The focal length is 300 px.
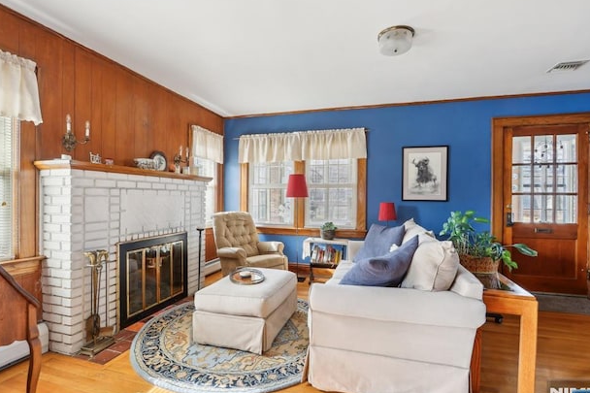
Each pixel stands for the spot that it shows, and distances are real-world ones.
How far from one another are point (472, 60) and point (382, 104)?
1.46 meters

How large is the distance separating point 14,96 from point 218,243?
7.53ft

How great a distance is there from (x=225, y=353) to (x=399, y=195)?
3.07 meters

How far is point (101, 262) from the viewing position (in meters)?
2.41

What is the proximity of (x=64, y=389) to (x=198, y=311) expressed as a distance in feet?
2.92

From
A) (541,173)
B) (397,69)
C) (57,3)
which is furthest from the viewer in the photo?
(541,173)

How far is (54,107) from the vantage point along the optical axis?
8.01 ft

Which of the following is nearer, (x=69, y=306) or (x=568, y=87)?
(x=69, y=306)

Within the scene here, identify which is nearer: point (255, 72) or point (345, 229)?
point (255, 72)

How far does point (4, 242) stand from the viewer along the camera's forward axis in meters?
2.17

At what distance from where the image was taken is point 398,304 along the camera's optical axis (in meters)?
1.68

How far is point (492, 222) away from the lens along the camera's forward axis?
390 cm

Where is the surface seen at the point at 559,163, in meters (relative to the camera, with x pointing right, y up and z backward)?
(3.29, 0.41, -3.72)

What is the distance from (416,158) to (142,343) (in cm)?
381

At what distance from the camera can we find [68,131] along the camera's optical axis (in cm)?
247

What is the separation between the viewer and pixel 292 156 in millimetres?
4609

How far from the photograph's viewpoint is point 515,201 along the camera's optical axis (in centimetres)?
386

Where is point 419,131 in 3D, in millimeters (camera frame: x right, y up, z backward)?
(1736, 903, -4189)

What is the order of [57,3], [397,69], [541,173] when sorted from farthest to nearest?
[541,173], [397,69], [57,3]

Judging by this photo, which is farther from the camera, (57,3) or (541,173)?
(541,173)

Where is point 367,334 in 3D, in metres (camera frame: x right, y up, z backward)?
(0.42, -0.80, -1.74)

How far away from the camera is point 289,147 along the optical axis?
4.62 m

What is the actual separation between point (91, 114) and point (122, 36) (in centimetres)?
75
